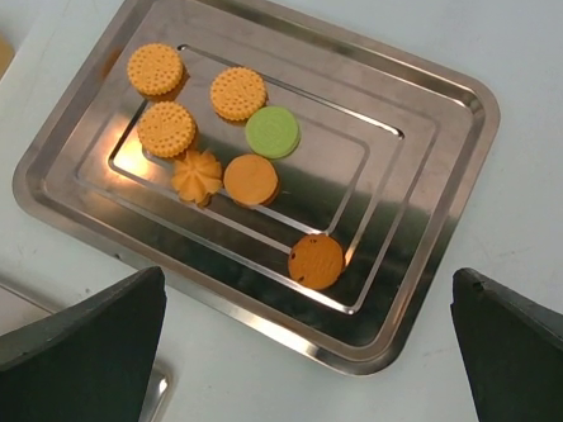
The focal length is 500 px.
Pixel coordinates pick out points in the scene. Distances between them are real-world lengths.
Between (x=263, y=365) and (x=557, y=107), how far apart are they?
12.40 inches

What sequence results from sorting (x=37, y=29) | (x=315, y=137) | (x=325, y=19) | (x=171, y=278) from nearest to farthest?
(x=171, y=278) → (x=315, y=137) → (x=325, y=19) → (x=37, y=29)

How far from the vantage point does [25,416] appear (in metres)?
0.080

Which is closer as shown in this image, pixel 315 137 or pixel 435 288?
pixel 435 288

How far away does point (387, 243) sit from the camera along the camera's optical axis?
0.380 meters

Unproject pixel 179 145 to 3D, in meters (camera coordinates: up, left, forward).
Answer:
(0.054, 0.083, 0.414)

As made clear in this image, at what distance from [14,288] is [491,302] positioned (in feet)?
1.311

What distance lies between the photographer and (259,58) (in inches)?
17.42

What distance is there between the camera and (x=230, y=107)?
0.419 m

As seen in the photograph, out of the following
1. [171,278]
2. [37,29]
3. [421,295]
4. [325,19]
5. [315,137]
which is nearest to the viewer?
[421,295]

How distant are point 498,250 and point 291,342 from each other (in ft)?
0.567

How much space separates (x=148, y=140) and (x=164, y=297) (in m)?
0.288

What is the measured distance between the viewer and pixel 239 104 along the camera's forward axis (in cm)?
41.9

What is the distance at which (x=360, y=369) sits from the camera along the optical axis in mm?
348

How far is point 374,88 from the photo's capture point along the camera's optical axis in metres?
0.421

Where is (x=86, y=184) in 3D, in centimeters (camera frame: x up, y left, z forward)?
(2.2, 16.4, 42.8)

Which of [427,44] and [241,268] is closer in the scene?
[241,268]

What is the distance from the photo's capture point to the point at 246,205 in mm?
403

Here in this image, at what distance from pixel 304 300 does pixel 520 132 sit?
0.727 ft

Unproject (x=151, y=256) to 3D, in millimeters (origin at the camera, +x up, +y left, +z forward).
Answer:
(-37, 103, 401)

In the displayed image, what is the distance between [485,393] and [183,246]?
0.312 m

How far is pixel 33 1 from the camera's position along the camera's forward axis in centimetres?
49.2

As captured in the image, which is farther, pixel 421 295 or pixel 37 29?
pixel 37 29
